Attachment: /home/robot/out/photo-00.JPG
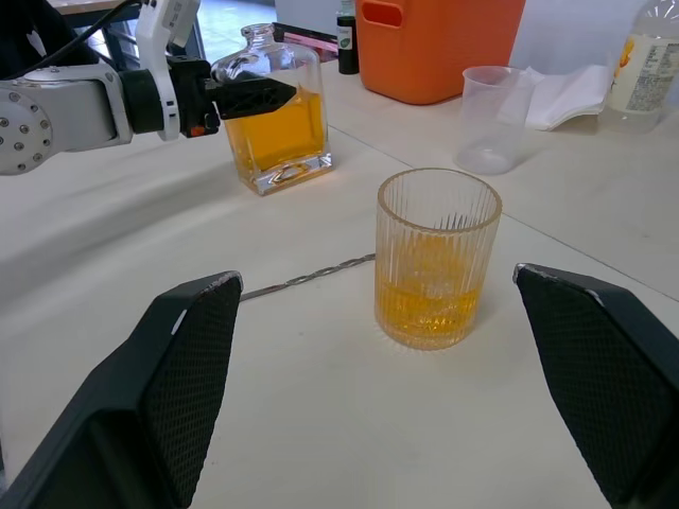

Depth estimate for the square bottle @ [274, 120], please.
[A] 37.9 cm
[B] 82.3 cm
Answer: A
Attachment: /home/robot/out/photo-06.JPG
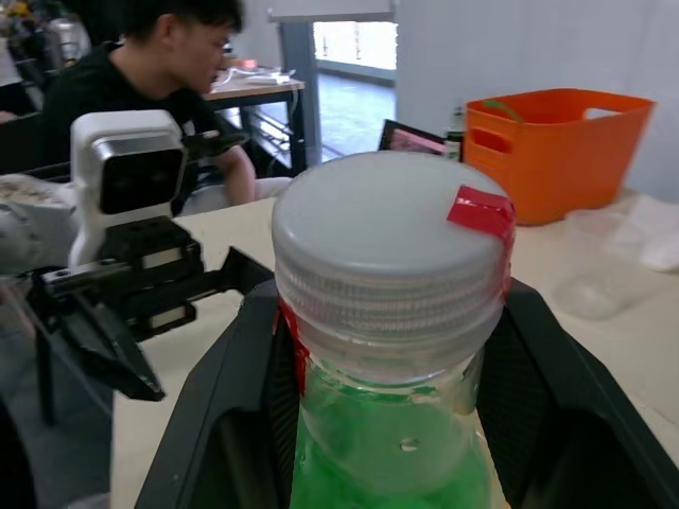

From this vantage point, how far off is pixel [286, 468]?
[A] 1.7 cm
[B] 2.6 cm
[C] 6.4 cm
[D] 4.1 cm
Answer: C
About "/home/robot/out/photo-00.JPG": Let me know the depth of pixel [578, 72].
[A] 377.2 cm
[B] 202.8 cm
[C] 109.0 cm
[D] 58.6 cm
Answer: D
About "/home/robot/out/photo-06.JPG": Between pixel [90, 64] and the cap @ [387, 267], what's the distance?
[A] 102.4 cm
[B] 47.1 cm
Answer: A
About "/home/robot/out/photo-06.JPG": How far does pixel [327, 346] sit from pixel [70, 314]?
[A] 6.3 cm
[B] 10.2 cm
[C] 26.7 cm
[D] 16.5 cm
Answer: D
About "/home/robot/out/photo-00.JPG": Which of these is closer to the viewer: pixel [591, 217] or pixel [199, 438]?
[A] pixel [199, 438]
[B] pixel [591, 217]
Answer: A
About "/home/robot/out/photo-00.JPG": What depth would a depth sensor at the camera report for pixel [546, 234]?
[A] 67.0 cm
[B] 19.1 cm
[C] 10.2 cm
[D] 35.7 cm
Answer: D
